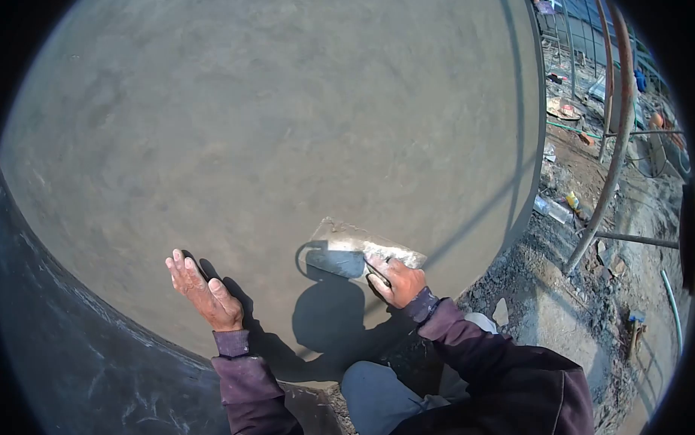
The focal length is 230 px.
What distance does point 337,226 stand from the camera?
34.9 centimetres

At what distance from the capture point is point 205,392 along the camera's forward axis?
11.83 inches

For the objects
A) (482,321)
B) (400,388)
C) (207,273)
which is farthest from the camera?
(482,321)

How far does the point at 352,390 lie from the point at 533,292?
0.769m

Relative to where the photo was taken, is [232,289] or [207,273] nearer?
[207,273]

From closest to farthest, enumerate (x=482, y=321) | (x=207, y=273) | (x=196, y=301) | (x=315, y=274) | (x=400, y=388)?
(x=196, y=301) → (x=207, y=273) → (x=315, y=274) → (x=400, y=388) → (x=482, y=321)

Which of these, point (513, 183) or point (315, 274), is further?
point (513, 183)

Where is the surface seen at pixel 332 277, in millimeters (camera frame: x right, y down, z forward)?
(-27, 109, 413)

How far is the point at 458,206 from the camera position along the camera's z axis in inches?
19.03

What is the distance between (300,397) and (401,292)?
1.848ft

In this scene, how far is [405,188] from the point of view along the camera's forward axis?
38.1cm

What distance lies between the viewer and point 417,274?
0.399m

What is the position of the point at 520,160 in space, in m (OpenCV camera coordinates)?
(0.512, -0.183, 0.533)

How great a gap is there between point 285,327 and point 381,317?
10.88 inches

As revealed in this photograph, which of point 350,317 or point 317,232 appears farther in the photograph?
point 350,317

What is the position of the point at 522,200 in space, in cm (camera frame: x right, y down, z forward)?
(65.4, -7.9, 68.6)

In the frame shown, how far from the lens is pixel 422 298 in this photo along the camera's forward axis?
37.7cm

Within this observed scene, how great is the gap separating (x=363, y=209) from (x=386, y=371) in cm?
48.7

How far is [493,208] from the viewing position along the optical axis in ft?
1.917

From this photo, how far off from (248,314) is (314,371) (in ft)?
1.385

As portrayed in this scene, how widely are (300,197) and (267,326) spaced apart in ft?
0.920

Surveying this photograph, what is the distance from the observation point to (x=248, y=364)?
0.271m

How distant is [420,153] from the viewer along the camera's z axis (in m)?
0.353
